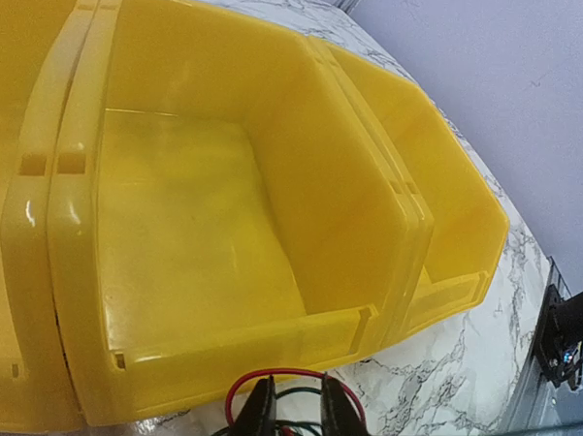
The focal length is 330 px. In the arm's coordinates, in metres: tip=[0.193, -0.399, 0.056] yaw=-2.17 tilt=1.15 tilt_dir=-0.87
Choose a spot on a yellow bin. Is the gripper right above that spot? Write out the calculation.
Yellow bin: pixel (234, 228)
Where the gripper would land: (243, 402)
Error right in the image: about -0.012 m
Error up in the image: about 0.087 m
Image right, in the arm's axes = (cos(yaw), sin(yaw)) = (cos(-2.17), sin(-2.17)) = (-0.564, -0.826)
Image up, in the arm's axes = (-sin(yaw), cos(yaw)) = (0.826, -0.564)
Move = error right * image right + error up * image up = -0.012 * (-0.564, -0.826) + 0.087 * (0.826, -0.564) = (0.079, -0.039) m
Target = tip + move = (0.193, -0.399) + (0.079, -0.039) = (0.272, -0.438) m
Length of the move = sqrt(0.079^2 + (-0.039)^2) = 0.088 m
Lined up (within 0.02 m)? 0.088 >= 0.02, so no
